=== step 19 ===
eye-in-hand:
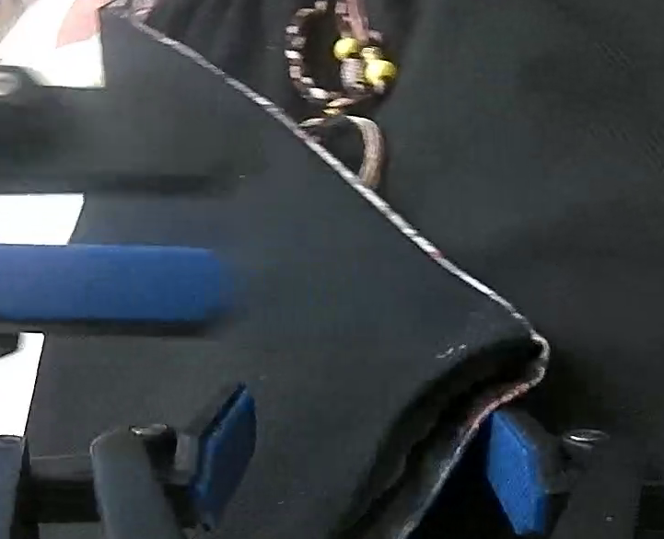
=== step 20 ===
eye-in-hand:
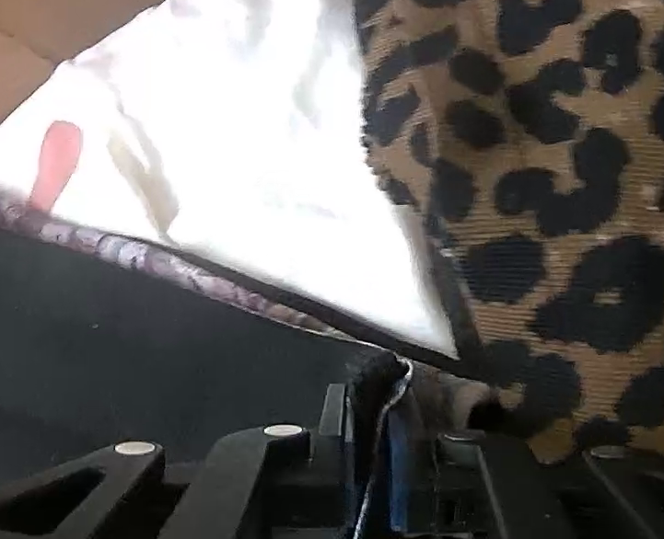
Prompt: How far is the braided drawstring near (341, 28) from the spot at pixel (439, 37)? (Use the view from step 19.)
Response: Approx. 6.3 cm

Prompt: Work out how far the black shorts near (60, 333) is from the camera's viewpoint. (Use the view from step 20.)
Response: Approx. 28.2 cm

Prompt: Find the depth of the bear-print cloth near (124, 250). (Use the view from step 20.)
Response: Approx. 28.0 cm

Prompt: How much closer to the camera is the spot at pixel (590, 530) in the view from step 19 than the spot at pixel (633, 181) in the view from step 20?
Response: 5.7 cm

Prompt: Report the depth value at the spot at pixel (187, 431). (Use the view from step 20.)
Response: Approx. 22.4 cm

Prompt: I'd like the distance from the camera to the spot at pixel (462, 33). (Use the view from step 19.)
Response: Approx. 24.9 cm

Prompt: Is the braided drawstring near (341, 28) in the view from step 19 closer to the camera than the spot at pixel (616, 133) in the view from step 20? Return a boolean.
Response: False

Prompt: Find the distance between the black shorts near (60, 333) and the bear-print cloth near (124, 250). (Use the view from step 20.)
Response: Approx. 4.8 cm

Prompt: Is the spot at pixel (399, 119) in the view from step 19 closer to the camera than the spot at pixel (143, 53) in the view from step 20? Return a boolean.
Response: True

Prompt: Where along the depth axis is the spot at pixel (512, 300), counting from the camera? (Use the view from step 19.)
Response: Approx. 17.9 cm

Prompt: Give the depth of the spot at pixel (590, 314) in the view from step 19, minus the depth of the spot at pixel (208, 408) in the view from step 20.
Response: -6.2 cm

